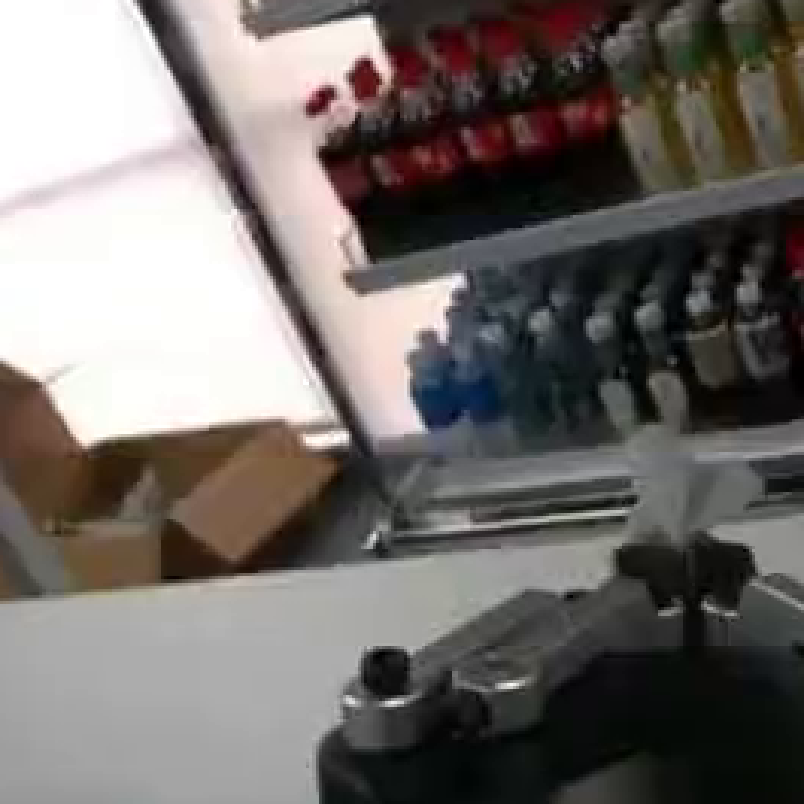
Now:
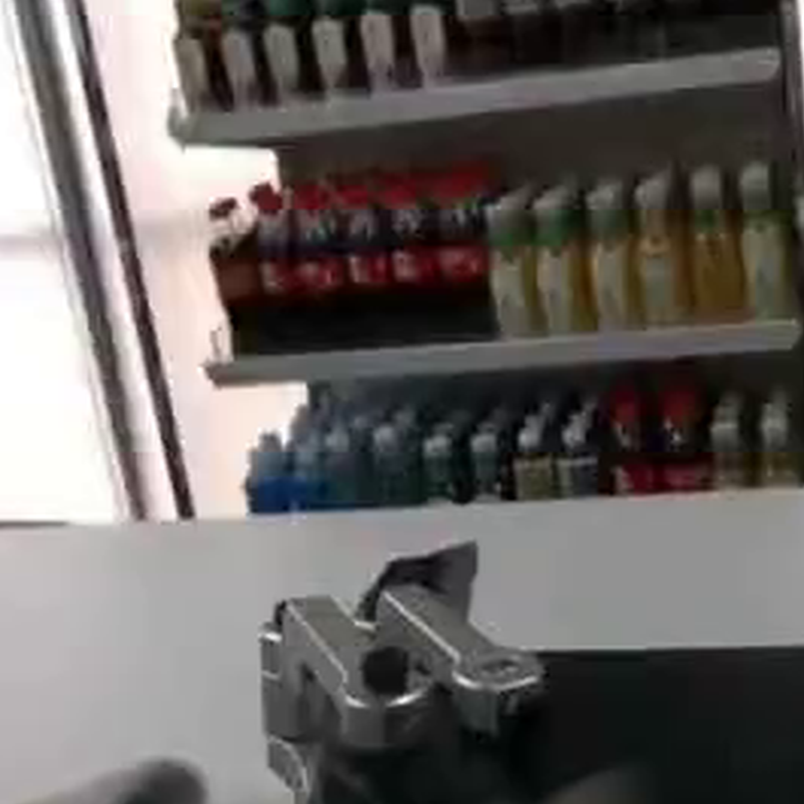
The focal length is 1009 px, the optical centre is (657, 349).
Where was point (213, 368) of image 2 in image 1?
[351, 276]
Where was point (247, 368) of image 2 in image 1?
[385, 271]
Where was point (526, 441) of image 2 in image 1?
[695, 307]
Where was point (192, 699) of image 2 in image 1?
out of view
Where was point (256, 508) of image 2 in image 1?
[425, 417]
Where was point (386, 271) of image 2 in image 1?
[505, 141]
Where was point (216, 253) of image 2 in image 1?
[324, 152]
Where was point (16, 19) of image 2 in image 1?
out of view
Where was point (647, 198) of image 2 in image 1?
out of view
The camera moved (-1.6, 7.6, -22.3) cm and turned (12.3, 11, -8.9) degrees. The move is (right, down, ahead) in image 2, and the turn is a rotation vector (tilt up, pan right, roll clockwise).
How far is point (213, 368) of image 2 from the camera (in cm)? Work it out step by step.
In image 1: (351, 276)
Lens distortion: small
Without the rotation = (351, 276) rotated by (-12.3, -11, 8.9) degrees = (122, 430)
Parallax in x = 122 - 213 = -91 px
Pixels from centre = 122 - 657 = -535 px
Depth = (focal length × move right - pixels from centre × move ahead) / parallax = (1009 × (-1.6) - (-535) × (-22.3)) / (-91) = (-1614.4 - 11930.5) / (-91) = -13544.9 / (-91) = 148.8 cm
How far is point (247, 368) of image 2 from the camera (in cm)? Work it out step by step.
In image 1: (385, 271)
Lens distortion: small
Without the rotation = (385, 271) rotated by (-12.3, -11, 8.9) degrees = (162, 430)
Parallax in x = 162 - 247 = -85 px
Pixels from centre = 162 - 657 = -495 px
Depth = (focal length × move right - pixels from centre × move ahead) / parallax = (1009 × (-1.6) - (-495) × (-22.3)) / (-85) = (-1614.4 - 11038.5) / (-85) = -12652.9 / (-85) = 148.9 cm
